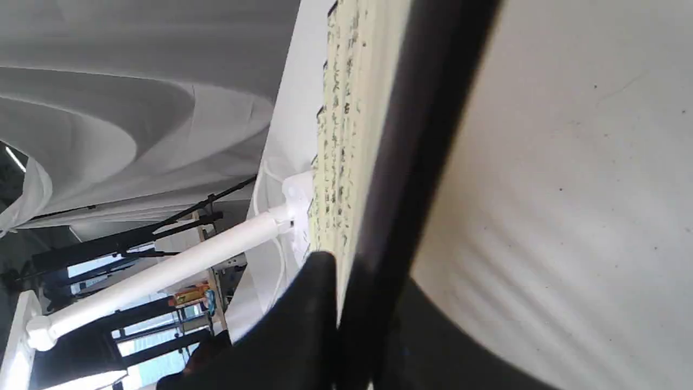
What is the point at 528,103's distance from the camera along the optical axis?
25.1 cm

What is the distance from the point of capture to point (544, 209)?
0.848ft

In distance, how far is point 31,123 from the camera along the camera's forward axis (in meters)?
1.877

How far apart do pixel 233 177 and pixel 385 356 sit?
2856 millimetres

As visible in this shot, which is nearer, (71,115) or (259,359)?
(259,359)

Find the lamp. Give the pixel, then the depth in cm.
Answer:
(163, 271), 53.4 cm

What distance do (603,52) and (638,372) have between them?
14.7cm

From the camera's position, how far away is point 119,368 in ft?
11.452

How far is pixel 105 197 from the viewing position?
2.544m

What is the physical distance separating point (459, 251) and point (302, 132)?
1.018 ft

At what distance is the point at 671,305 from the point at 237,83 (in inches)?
73.16

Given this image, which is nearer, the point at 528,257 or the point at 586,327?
the point at 586,327

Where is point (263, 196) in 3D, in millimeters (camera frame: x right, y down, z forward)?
(-156, 50, 872)

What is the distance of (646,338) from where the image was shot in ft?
0.722

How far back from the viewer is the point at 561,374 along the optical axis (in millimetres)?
277

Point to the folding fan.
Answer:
(346, 136)

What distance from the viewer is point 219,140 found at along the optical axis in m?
2.406

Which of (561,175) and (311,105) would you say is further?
(311,105)

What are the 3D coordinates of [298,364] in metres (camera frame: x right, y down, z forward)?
(-0.007, 0.027, 0.067)
